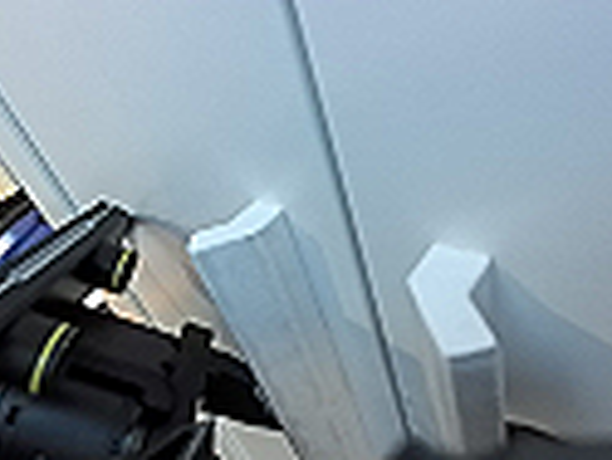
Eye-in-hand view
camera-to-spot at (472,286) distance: 0.098 m
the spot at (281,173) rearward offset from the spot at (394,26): 0.049 m
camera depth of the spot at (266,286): 0.147 m
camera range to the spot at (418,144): 0.096 m
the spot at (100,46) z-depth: 0.161 m
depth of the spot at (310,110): 0.110 m
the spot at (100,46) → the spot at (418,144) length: 0.133 m
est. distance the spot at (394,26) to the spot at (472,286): 0.057 m
